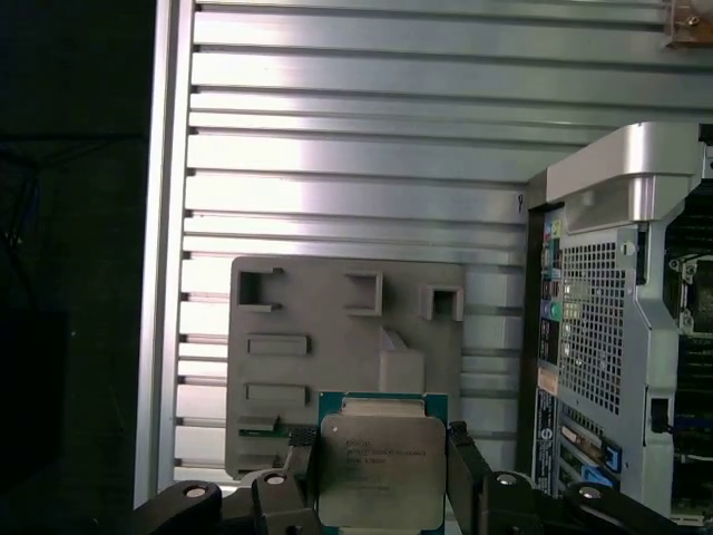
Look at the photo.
(1) Which is the more faraway one, the cpu located at x=379, y=468 or the spot at pixel x=521, y=137? Return JSON.
Solution: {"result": "spot at pixel x=521, y=137"}
(2) Compared with the grey plastic fixture located at x=333, y=346, is the spot at pixel x=609, y=434 farther from the camera? Return JSON.
Solution: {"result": false}
(3) Farther one, the spot at pixel x=308, y=292 or the spot at pixel x=117, y=272? Return JSON.
Solution: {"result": "spot at pixel x=117, y=272"}
(4) What distance separates the spot at pixel x=609, y=434 from the cpu located at x=379, y=468? Use centimetres. Return JSON.
Solution: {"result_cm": 21.0}
(5) Compute the depth of the spot at pixel x=123, y=476 in camera coordinates. Use centimetres. Return JSON.
Solution: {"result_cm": 126.0}
